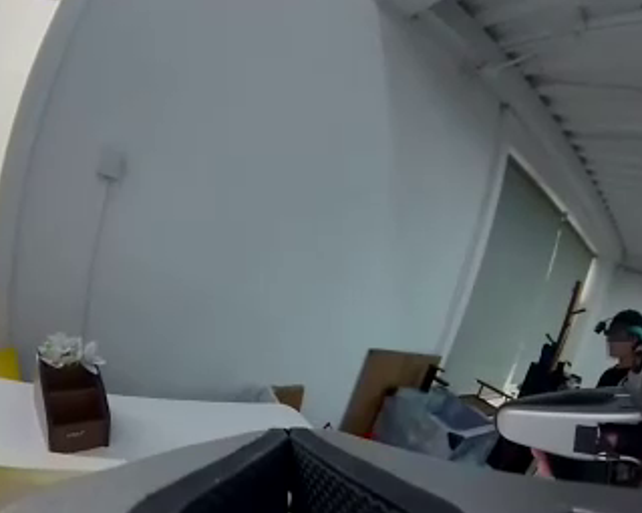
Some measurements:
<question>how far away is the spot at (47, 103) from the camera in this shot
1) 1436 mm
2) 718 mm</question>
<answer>2</answer>
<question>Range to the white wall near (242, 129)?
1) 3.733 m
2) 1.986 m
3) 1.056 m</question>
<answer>3</answer>
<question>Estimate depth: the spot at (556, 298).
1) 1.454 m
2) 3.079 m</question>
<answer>2</answer>
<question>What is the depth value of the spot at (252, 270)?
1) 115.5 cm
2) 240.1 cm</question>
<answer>1</answer>
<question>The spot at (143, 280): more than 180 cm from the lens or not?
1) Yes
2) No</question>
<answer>2</answer>
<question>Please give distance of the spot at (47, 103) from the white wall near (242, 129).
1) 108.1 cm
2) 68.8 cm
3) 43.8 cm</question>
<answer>2</answer>
